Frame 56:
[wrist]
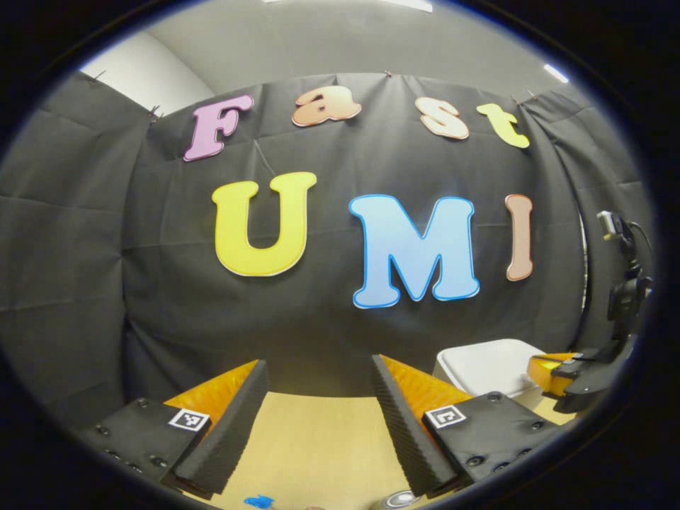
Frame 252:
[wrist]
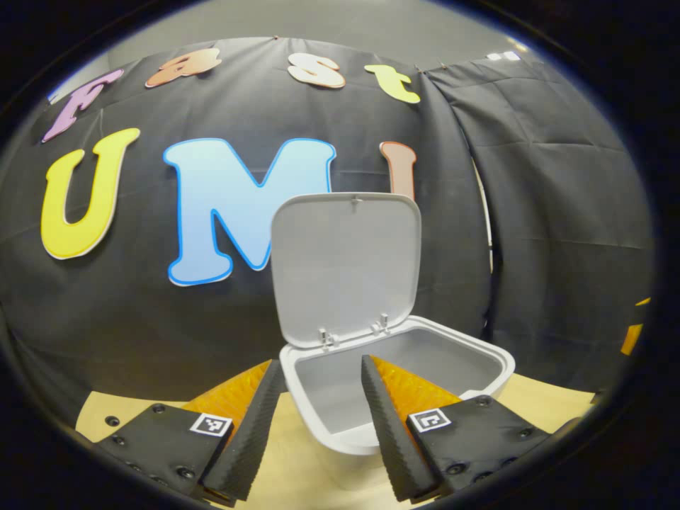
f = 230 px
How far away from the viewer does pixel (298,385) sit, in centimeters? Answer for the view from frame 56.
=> 60.6 centimeters.
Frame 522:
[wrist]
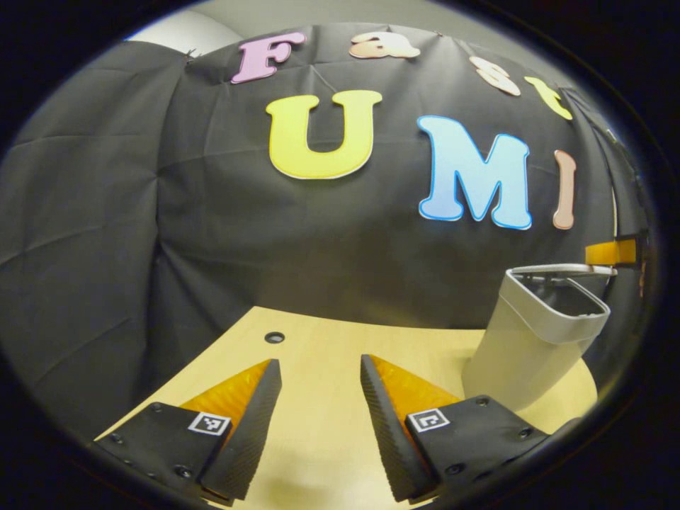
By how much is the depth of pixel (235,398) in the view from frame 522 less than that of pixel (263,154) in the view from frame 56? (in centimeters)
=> 56.9 centimeters.
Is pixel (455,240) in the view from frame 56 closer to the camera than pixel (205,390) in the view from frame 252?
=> No.
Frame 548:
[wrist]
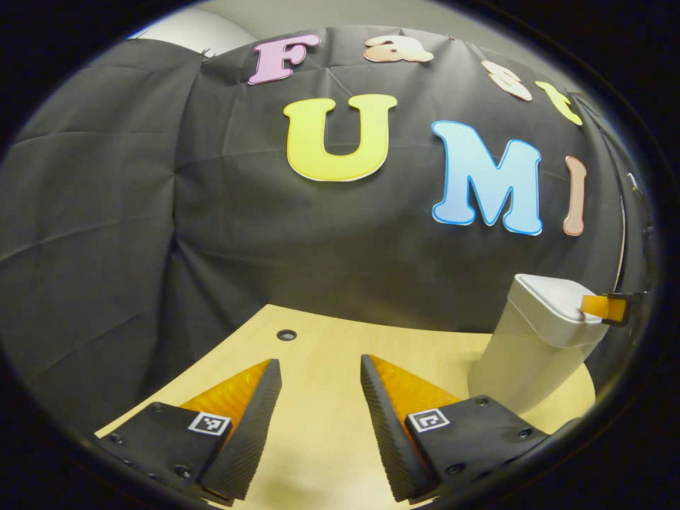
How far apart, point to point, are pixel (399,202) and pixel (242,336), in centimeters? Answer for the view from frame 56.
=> 64.2 centimeters.
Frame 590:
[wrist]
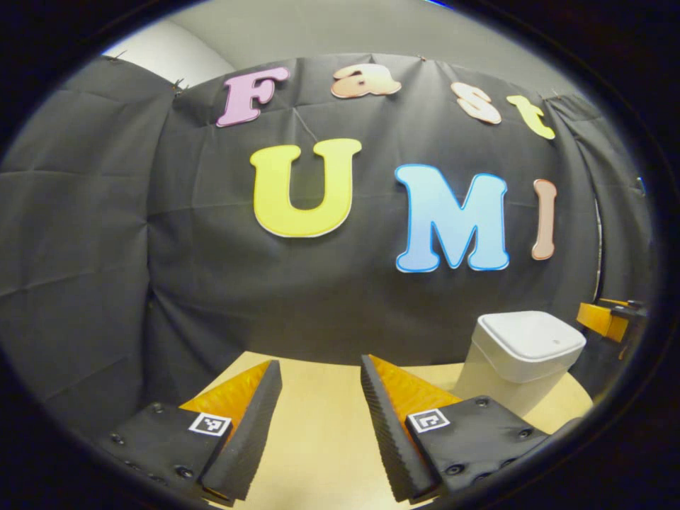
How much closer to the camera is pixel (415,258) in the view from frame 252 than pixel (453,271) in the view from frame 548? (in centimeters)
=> 25.3 centimeters.
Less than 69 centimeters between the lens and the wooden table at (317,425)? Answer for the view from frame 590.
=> Yes.
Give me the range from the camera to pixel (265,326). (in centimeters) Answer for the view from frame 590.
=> 67.7 centimeters.
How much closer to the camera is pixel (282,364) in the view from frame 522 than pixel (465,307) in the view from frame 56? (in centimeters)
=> 10.0 centimeters.
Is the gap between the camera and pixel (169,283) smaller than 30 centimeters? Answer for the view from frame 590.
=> No.
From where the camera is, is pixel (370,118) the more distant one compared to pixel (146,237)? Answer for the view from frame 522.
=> No.
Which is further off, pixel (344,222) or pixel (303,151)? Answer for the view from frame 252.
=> Pixel (303,151).
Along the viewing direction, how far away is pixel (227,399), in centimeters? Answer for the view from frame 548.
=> 8.1 centimeters.
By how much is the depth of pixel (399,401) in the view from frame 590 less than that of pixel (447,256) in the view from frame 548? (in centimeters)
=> 49.8 centimeters.
